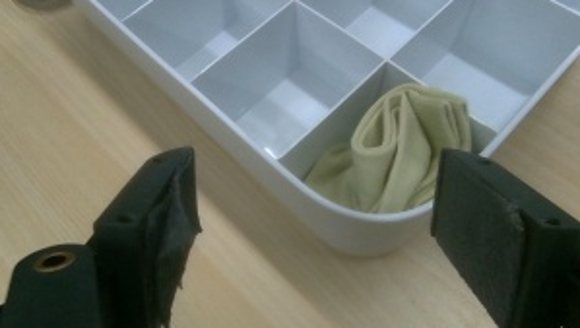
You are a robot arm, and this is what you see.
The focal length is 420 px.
### Estimate the real-world distance between the surface at (x=322, y=311) and the cloth @ (x=398, y=152). Measure in cm.
8.8 centimetres.

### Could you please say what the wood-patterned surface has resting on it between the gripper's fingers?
A corner of the divided tray, please note.

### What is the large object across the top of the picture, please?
It is a light grey tray divided into square compartments.

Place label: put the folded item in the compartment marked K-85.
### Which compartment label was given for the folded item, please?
The label given for the folded item is K-85.

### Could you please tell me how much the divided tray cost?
I'm sorry, but the photo can't tell me the price of the tray.

